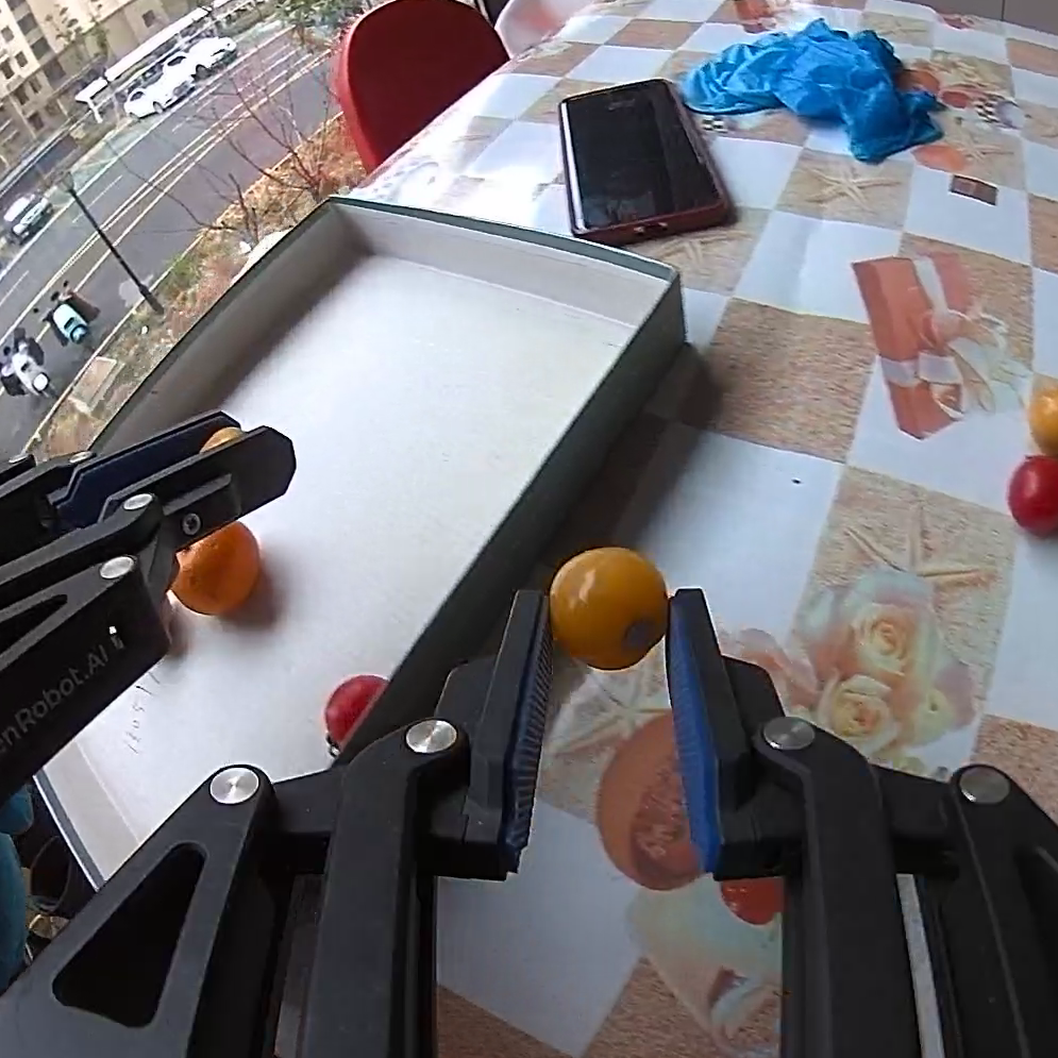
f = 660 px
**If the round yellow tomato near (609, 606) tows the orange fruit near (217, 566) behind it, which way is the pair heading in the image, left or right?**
Right.

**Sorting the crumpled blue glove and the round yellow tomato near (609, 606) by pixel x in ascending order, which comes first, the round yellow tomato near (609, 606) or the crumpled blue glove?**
The round yellow tomato.

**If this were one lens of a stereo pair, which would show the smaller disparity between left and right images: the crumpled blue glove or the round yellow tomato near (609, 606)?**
The crumpled blue glove.

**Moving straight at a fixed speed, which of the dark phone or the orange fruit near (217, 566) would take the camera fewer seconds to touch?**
The orange fruit.

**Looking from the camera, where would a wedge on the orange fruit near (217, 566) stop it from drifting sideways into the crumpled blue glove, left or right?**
Right.

